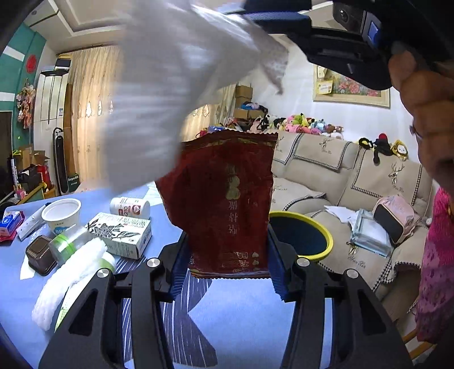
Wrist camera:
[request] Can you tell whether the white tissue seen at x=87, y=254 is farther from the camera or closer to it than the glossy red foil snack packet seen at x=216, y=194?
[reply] Farther
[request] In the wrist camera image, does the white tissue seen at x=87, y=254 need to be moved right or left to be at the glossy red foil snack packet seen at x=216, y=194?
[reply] Right
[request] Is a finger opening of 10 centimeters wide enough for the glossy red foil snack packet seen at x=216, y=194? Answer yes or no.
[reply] Yes
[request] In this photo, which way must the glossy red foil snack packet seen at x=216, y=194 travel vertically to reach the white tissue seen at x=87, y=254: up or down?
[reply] Down
